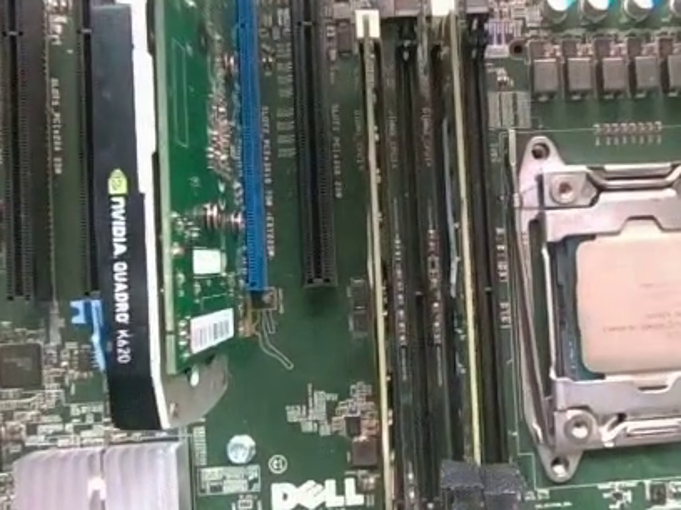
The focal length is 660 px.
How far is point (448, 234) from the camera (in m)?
0.196
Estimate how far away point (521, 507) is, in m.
0.134
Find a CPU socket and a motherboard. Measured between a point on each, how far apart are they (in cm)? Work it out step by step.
CPU socket: at (646, 337), depth: about 19.4 cm
Motherboard: at (383, 270), depth: about 19.4 cm
Offset in the image plane: about 8.0 cm
Depth offset = 19.4 - 19.4 = 0.0 cm
Straight-line distance = sqrt(offset in the image plane^2 + depth offset^2) = sqrt(8.0^2 + 0.0^2) = 8.0 cm
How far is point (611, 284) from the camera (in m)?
0.195
